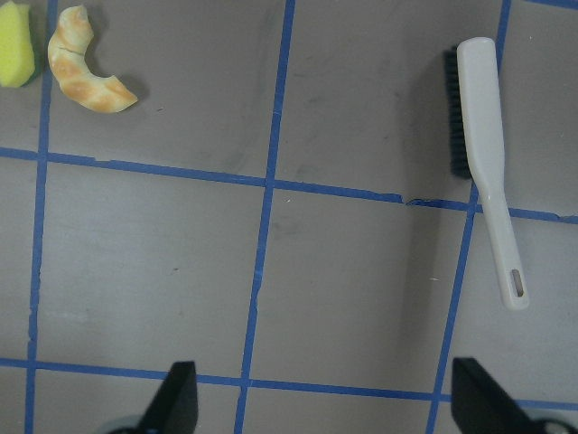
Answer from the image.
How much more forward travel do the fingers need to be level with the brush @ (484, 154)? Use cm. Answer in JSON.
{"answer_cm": 27.9}
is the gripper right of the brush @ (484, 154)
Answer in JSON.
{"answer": false}
